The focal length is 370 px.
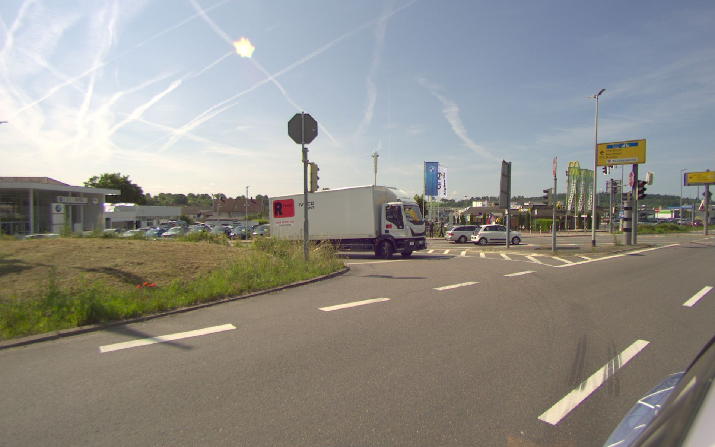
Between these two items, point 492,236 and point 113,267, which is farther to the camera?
point 492,236

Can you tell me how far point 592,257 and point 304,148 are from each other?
12.2 m

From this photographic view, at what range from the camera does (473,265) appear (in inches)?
508

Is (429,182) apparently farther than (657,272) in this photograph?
Yes

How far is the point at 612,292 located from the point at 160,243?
15.1 m

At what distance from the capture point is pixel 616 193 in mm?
42880

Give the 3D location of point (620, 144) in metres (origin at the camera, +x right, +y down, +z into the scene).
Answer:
(16.53, -4.43, 22.83)

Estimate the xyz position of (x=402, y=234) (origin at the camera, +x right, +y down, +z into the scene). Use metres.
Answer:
(2.35, 0.68, 17.51)

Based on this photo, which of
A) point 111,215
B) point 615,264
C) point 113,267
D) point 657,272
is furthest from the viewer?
point 111,215

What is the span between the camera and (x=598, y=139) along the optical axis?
21.6 metres

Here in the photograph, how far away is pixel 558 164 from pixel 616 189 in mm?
32856

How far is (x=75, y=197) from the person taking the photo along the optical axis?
56494 mm

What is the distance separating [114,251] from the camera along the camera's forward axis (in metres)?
12.1

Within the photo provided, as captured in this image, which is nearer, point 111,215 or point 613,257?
point 613,257

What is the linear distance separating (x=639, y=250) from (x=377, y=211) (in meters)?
13.0

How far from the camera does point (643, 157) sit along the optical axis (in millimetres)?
22158

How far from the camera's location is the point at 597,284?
864cm

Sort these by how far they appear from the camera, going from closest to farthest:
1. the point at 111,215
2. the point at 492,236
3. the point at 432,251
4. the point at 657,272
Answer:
1. the point at 657,272
2. the point at 432,251
3. the point at 492,236
4. the point at 111,215

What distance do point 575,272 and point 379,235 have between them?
9.35 metres

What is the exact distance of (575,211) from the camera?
6517cm

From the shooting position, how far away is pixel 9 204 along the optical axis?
49979 millimetres

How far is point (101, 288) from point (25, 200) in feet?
206

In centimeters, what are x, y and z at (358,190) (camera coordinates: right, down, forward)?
(26, -138, 1857)
